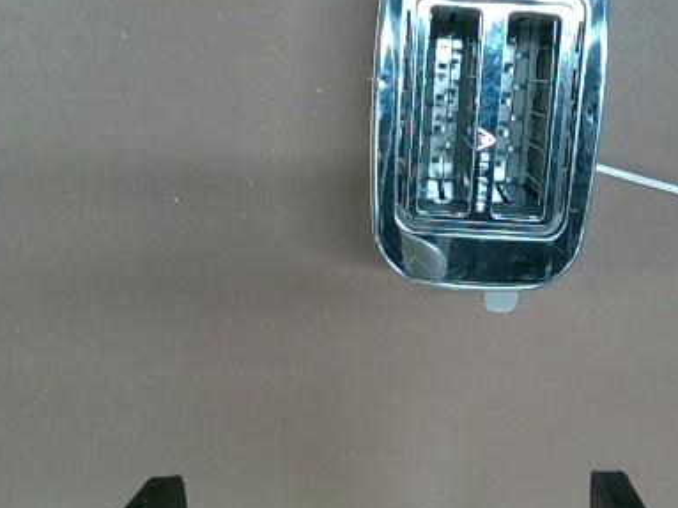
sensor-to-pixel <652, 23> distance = 58.3cm
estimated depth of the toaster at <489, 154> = 46.1cm
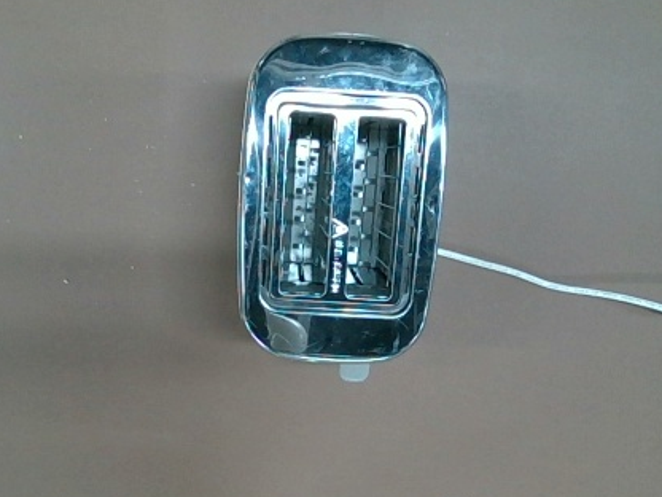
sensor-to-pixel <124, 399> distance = 66.8cm
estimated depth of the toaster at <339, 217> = 48.3cm
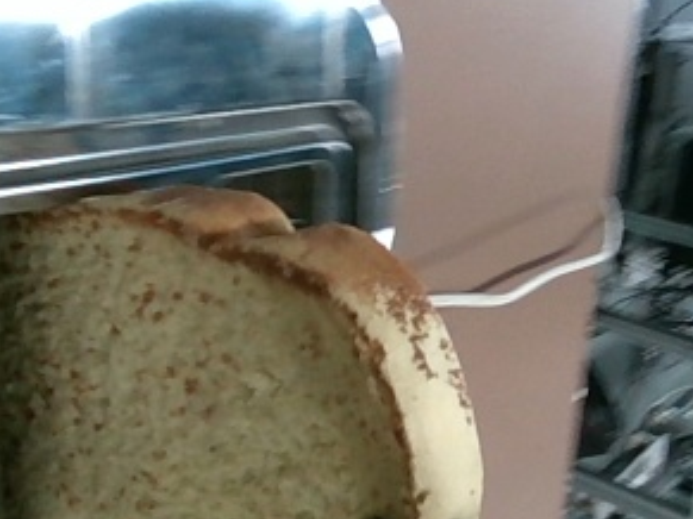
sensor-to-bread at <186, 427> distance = 17.6cm
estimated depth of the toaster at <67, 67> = 17.3cm
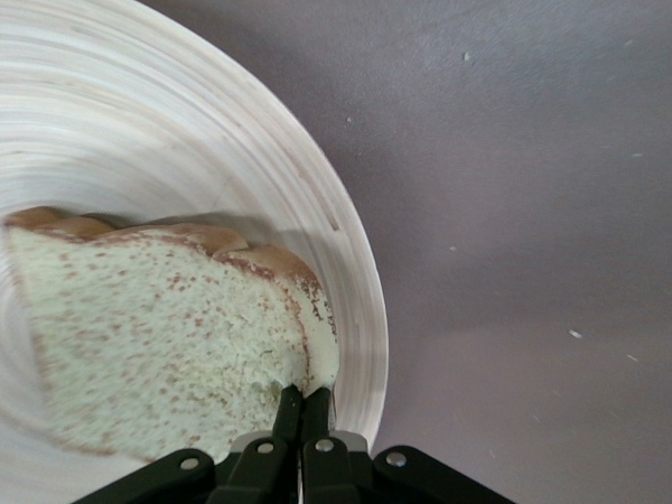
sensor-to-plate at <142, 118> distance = 16.9cm
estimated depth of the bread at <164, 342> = 17.0cm
